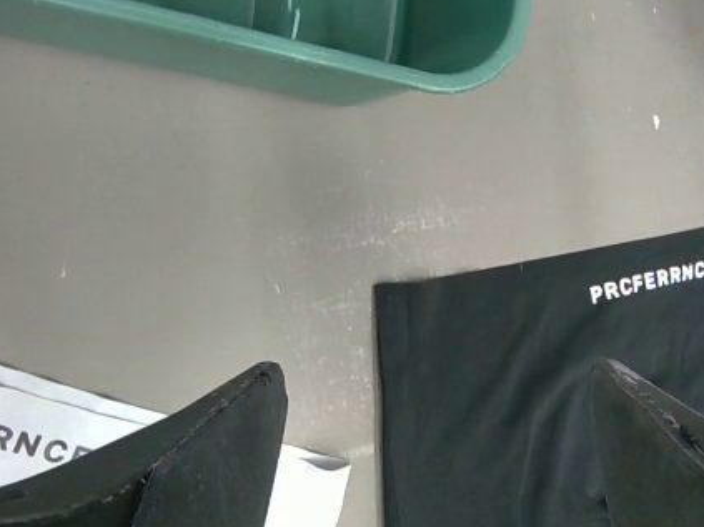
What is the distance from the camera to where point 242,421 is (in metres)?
0.120

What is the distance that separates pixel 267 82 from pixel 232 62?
32 millimetres

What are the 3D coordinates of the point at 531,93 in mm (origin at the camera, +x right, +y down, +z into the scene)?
(79, -74, 280)

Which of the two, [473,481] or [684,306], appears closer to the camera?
[473,481]

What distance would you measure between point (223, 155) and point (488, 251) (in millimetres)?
115

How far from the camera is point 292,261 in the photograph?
0.252 meters

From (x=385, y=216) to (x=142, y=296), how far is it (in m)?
0.095

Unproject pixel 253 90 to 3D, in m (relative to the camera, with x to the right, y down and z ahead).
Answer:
(-0.035, -0.063, 0.245)

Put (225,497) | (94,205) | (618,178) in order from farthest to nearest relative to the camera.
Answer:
1. (618,178)
2. (94,205)
3. (225,497)

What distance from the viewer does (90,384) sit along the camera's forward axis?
0.234 meters

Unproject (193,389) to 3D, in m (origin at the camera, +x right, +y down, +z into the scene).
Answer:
(-0.057, 0.046, 0.244)

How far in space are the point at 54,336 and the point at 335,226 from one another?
4.12 inches

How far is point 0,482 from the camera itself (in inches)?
8.90

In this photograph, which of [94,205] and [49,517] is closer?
[49,517]

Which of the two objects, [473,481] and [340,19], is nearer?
[340,19]

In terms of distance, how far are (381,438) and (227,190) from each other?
11.6cm

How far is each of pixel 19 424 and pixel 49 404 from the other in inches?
0.42

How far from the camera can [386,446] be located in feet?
0.876

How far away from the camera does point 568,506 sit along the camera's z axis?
0.974ft

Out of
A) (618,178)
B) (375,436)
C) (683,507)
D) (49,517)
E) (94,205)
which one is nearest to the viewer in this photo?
(49,517)

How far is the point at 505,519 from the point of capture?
286mm

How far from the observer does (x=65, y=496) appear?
0.077 m

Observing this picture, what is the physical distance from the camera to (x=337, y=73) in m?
0.182
